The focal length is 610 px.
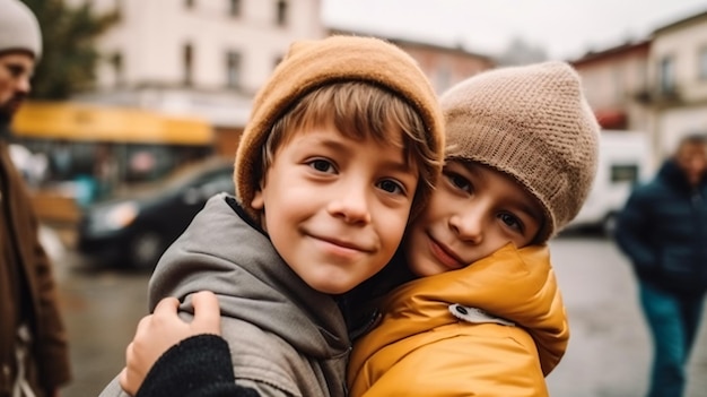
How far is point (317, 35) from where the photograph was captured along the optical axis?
29250mm

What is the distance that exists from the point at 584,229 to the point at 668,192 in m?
13.9

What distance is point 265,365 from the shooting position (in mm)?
1022

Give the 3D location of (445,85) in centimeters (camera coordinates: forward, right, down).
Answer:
(3716, 560, -687)

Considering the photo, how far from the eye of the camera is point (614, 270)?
11.4m

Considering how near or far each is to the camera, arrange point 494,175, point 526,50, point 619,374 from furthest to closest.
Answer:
point 526,50
point 619,374
point 494,175

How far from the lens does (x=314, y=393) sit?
1.11 metres

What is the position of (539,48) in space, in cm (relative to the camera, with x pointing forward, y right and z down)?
(6128, 1864, -1507)

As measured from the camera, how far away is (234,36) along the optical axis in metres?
27.7

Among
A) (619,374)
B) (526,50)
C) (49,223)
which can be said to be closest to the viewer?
(619,374)

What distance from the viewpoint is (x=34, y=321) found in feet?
8.09

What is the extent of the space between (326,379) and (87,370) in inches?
193

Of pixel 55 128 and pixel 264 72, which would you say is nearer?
pixel 55 128

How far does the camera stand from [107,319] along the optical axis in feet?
23.3

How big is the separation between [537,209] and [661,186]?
3.31 m

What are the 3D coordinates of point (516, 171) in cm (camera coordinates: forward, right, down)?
(147, 39, -7)

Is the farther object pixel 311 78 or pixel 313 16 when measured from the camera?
pixel 313 16

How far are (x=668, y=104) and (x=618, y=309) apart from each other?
25.9m

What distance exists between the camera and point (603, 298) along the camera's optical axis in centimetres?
889

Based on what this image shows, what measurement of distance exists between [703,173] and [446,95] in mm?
3409

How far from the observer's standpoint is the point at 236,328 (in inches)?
43.0

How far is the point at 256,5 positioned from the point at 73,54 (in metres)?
14.4

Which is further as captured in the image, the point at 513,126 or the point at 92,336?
the point at 92,336
